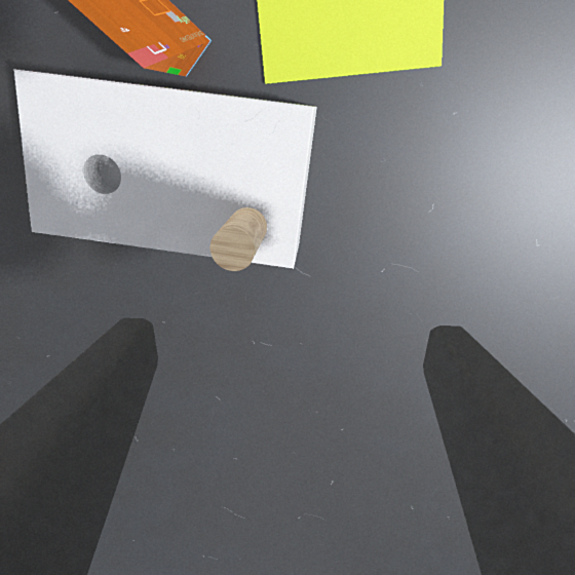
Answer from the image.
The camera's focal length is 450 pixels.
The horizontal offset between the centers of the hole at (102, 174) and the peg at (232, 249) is 6.0 cm.
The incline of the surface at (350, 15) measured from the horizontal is 0°.
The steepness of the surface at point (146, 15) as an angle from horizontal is 69°.
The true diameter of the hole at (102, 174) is 1.5 cm.
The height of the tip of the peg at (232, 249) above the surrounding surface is 3.1 cm.
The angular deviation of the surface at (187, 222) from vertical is 90°.
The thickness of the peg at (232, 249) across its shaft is 1.5 cm.
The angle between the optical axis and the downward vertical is 23°.
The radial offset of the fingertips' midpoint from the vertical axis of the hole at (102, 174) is 8.4 cm.
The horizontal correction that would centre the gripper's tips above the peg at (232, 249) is 2.4 cm.
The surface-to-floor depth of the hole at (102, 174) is 1.3 cm.
